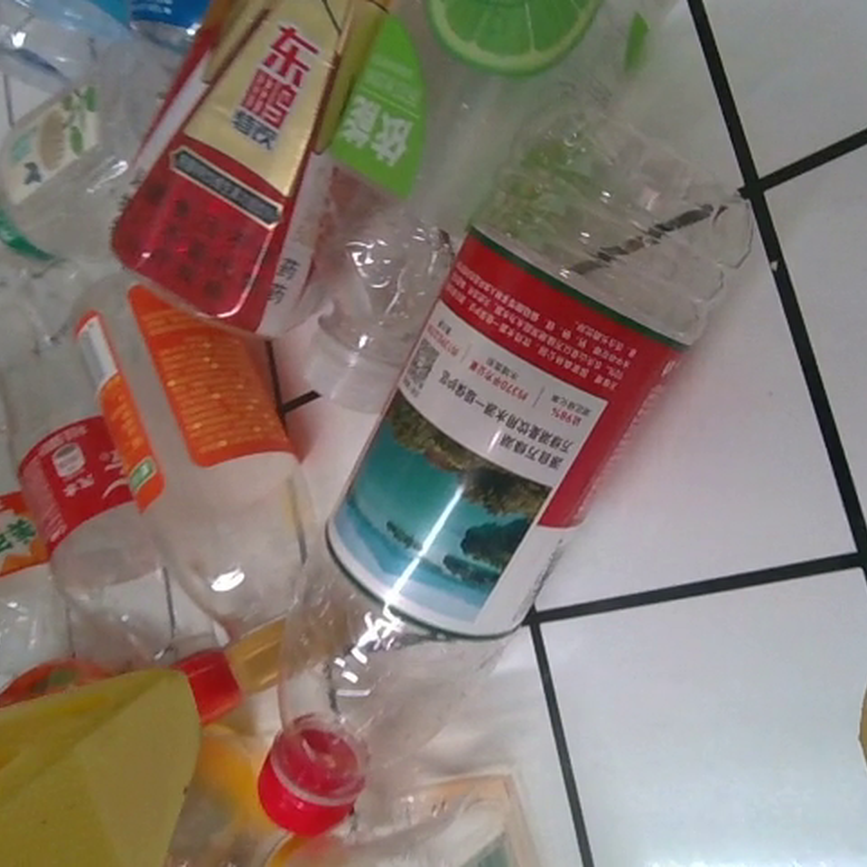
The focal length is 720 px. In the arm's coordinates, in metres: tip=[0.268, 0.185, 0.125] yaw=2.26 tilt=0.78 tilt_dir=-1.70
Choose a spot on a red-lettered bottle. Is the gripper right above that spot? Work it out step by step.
Red-lettered bottle: pixel (535, 425)
Spot straight below the gripper: (771, 595)
Error right in the image ≈ -0.033 m
Error up in the image ≈ 0.043 m
Image right, in the arm's axes = (cos(yaw), sin(yaw)) = (cos(2.26), sin(2.26)) = (-0.636, 0.772)
Image up, in the arm's axes = (-sin(yaw), cos(yaw)) = (-0.772, -0.636)
Move = error right × image right + error up × image up = -0.033 × (-0.636, 0.772) + 0.043 × (-0.772, -0.636) = (-0.012, -0.053) m
New position = tip + move = (0.268, 0.185) + (-0.012, -0.053) = (0.256, 0.132) m
Length of the move = √((-0.012)² + (-0.053)²) = 0.054 m
Lined up (within 0.02 m)? 0.054 ≥ 0.02, so no
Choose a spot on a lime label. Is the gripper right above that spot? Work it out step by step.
Lime label: pixel (378, 143)
Spot straight below the gripper: (771, 595)
Error right in the image ≈ -0.081 m
Error up in the image ≈ 0.122 m
Image right, in the arm's axes = (cos(yaw), sin(yaw)) = (cos(2.26), sin(2.26)) = (-0.636, 0.772)
Image up, in the arm's axes = (-sin(yaw), cos(yaw)) = (-0.772, -0.636)
Move = error right × image right + error up × image up = -0.081 × (-0.636, 0.772) + 0.122 × (-0.772, -0.636) = (-0.043, -0.140) m
New position = tip + move = (0.268, 0.185) + (-0.043, -0.140) = (0.225, 0.045) m
Length of the move = √((-0.043)² + (-0.140)²) = 0.146 m
Lined up (within 0.02 m)? 0.146 ≥ 0.02, so no
